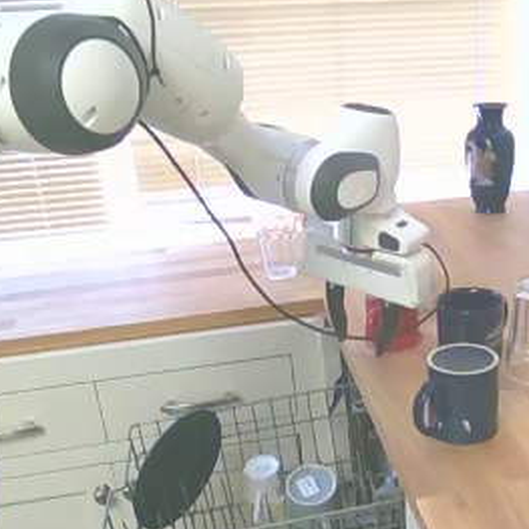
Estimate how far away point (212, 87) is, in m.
0.73
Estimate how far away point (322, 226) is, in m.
1.10
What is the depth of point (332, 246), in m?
1.09
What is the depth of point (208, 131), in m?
0.77
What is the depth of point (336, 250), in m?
1.09
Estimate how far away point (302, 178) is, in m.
0.92
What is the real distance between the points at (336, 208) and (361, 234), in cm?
9.6
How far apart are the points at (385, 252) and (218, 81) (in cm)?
36.2
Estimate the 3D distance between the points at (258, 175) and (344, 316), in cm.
27.2
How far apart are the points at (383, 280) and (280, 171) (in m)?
0.21
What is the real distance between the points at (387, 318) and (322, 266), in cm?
11.8
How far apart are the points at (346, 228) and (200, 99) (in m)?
0.34
